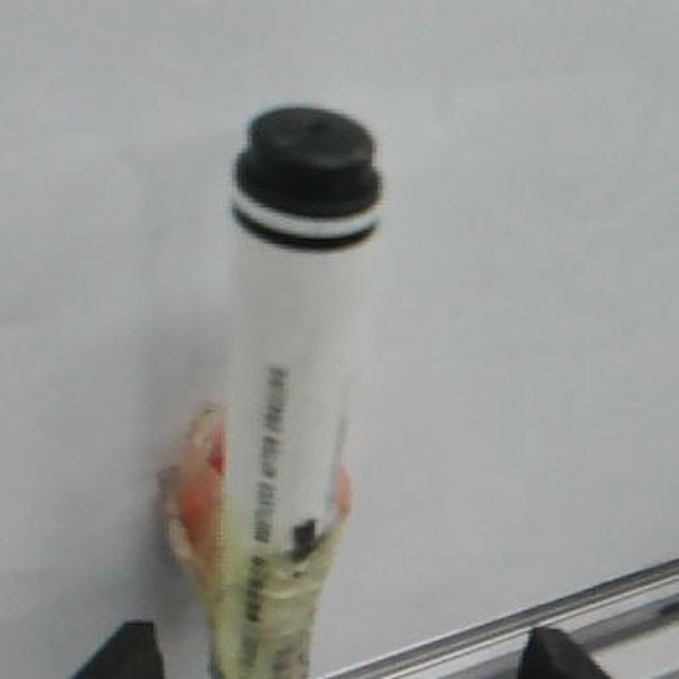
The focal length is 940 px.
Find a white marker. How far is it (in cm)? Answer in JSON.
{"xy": [305, 177], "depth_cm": 9.6}
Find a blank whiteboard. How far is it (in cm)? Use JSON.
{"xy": [658, 327], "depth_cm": 17.3}
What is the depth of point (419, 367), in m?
0.154
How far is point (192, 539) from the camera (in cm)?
14.2
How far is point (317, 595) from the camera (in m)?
0.142
